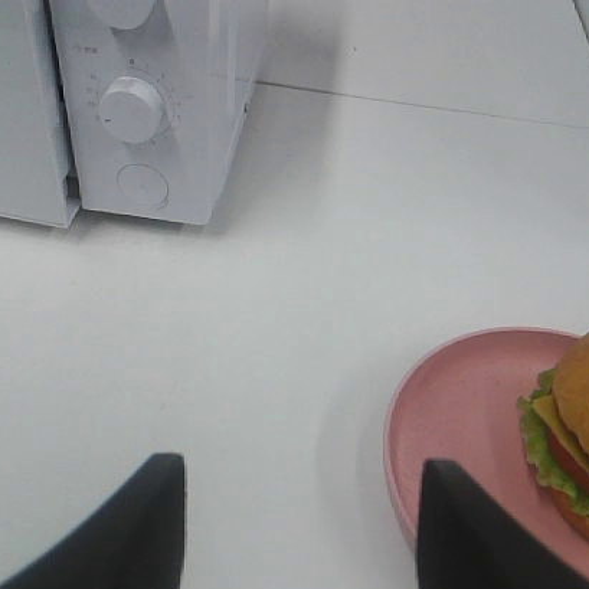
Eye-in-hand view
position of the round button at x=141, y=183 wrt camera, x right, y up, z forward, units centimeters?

(-11.6, 9.4, 49.6)

